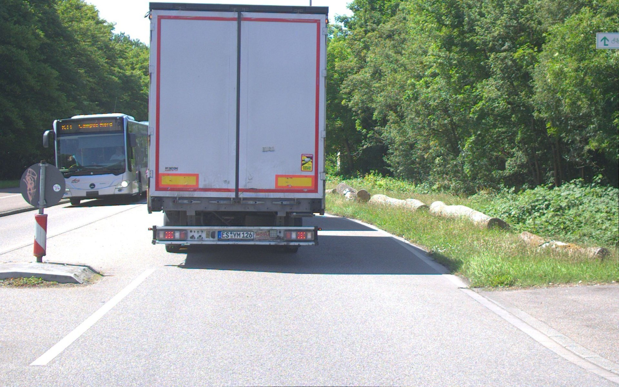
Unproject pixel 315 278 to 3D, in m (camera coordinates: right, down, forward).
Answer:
(0.10, 1.19, 14.99)

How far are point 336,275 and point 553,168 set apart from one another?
27168 mm

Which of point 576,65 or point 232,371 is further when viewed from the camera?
point 576,65

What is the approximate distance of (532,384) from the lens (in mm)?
7895

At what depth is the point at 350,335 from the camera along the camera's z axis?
9.94 meters

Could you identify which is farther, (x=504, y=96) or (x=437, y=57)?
(x=437, y=57)

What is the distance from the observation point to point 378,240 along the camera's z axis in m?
21.9

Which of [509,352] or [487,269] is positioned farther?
[487,269]

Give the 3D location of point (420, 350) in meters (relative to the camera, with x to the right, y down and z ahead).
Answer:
(0.96, 1.35, 9.36)

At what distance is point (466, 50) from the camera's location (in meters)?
39.6

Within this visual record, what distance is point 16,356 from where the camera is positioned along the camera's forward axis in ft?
28.6

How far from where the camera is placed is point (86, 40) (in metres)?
73.6

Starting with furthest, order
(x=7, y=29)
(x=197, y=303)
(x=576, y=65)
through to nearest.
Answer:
(x=7, y=29)
(x=576, y=65)
(x=197, y=303)

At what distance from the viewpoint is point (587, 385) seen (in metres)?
7.87

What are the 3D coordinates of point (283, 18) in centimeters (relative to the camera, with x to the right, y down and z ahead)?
(-33, -235, 1531)

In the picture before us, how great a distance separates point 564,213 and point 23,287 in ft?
42.8

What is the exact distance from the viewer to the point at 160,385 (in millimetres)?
7654

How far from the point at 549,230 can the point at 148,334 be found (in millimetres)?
13950

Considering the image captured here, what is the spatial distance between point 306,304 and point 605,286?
13.1ft

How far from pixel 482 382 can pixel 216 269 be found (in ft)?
26.6

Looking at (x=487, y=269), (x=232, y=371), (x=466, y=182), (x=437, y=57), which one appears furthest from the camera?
(x=466, y=182)

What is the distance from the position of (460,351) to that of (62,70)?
52967 millimetres

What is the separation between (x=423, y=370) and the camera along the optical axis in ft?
27.7
